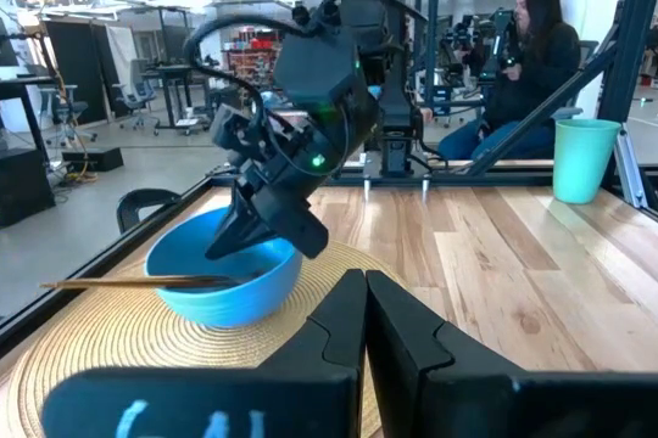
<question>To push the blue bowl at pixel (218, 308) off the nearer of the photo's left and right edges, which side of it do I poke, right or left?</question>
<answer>right</answer>
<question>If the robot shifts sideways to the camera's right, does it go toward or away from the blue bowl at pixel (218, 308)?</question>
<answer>away from</answer>
